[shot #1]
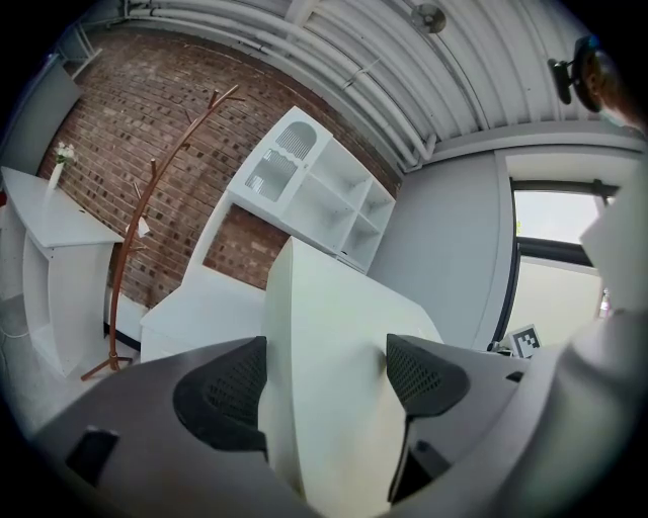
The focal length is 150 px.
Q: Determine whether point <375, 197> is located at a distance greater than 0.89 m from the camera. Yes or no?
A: yes
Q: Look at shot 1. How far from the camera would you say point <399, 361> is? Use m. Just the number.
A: 0.075
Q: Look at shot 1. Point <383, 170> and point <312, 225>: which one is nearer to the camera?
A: point <312, 225>
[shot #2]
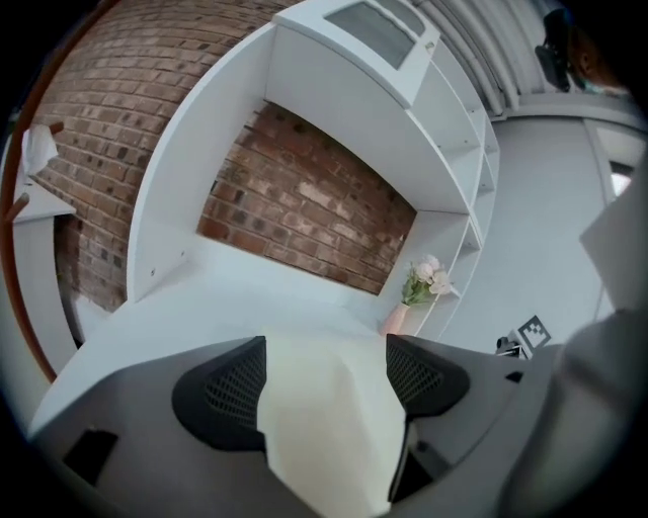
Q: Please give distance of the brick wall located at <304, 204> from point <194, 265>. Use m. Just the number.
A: 0.383
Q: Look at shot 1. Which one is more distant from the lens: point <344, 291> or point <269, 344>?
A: point <344, 291>
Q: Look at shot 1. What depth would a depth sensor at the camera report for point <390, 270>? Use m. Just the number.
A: 1.314
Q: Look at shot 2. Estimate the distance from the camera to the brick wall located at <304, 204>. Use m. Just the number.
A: 0.499
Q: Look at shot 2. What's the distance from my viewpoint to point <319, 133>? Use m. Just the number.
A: 0.440
